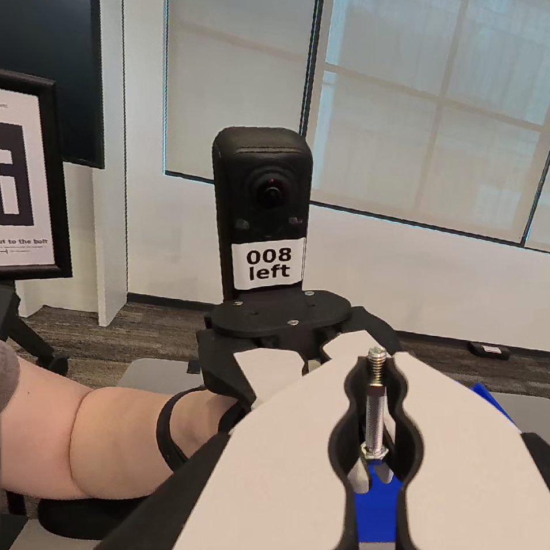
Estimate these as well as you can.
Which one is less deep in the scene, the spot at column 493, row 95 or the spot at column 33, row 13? The spot at column 33, row 13.
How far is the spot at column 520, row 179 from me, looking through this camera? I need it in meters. 2.92 meters.
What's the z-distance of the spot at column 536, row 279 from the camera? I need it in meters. 2.99 meters.
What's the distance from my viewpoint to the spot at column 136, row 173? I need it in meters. 2.91 meters.
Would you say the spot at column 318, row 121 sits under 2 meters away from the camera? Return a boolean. False
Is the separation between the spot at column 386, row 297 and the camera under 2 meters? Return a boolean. False
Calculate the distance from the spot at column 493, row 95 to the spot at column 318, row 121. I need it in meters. 1.05 meters.
